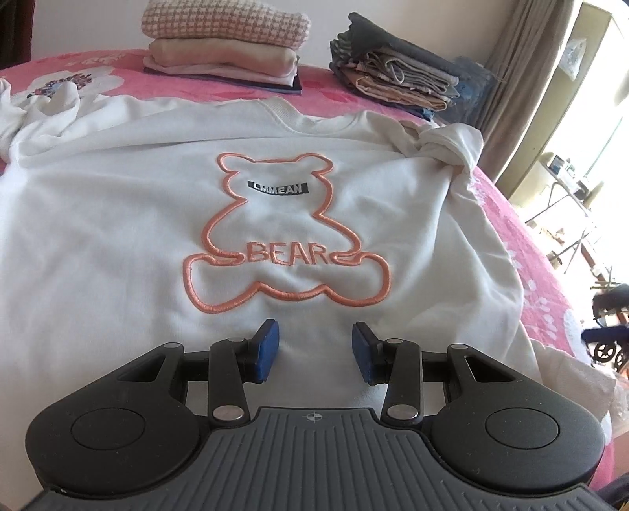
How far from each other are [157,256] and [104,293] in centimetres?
4.0

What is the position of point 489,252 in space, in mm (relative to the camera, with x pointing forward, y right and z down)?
(218, 146, -5)

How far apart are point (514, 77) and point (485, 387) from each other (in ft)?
5.314

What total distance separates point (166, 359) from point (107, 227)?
0.411ft

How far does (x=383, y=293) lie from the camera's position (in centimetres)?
17.5

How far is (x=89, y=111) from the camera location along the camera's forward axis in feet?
0.654

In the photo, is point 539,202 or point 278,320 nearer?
point 278,320

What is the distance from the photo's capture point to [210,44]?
0.346 metres

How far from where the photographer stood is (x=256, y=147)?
251mm

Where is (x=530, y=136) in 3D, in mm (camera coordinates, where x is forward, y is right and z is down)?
(1206, 1191, -679)

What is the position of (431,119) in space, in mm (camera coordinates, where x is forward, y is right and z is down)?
(598, 270, -325)

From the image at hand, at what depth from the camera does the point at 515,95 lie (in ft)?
3.416

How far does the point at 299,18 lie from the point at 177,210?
1.252 feet

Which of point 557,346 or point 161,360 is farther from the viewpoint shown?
point 557,346

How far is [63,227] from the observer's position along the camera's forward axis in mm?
139

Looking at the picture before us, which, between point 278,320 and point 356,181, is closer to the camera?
point 278,320

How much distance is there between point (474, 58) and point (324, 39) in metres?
0.850

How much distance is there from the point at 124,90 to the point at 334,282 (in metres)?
0.388

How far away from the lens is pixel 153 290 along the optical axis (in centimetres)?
13.9

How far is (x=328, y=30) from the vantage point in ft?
3.531

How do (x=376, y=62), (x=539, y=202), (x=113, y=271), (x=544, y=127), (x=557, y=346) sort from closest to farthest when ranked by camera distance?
(x=113, y=271), (x=557, y=346), (x=376, y=62), (x=544, y=127), (x=539, y=202)

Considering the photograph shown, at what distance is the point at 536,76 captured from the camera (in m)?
0.909

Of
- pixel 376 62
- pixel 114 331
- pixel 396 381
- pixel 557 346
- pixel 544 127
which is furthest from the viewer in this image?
pixel 544 127
